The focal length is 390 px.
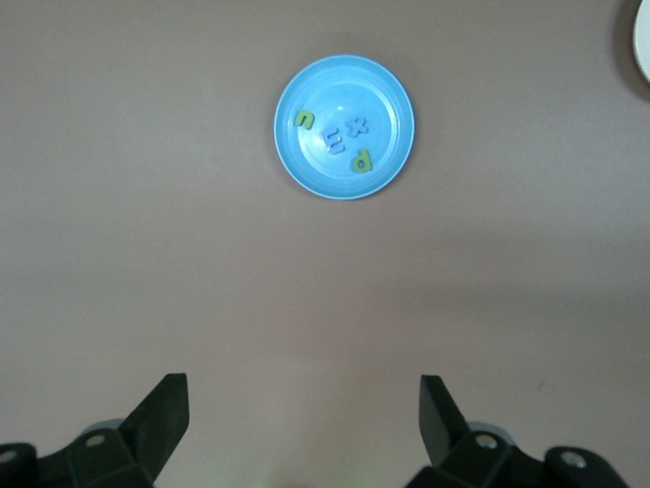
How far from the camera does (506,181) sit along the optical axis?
581 millimetres

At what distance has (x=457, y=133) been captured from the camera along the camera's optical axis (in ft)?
1.883

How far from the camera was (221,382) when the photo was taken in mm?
662

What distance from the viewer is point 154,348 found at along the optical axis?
658 millimetres

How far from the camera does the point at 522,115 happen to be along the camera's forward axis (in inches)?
22.24

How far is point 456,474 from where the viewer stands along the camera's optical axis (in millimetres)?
88

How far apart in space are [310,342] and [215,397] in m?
0.192

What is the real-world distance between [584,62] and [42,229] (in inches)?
33.93

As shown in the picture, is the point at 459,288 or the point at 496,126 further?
the point at 459,288

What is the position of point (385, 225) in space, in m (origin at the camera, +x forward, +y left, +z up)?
(0.602, -0.087, 0.035)

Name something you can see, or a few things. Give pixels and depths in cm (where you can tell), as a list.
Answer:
- blue plate (391, 97): 55.7 cm
- beige plate (643, 42)

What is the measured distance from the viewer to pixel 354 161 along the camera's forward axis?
1.905 feet

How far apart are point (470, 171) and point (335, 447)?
50.4 cm

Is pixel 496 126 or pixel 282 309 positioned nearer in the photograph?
pixel 496 126

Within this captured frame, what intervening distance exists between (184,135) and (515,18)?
0.506 metres

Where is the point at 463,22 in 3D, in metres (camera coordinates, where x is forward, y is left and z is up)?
(0.549, -0.191, 0.317)

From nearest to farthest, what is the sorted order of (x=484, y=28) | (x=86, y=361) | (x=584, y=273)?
(x=484, y=28) → (x=584, y=273) → (x=86, y=361)

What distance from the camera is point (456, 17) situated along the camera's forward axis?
0.549 metres
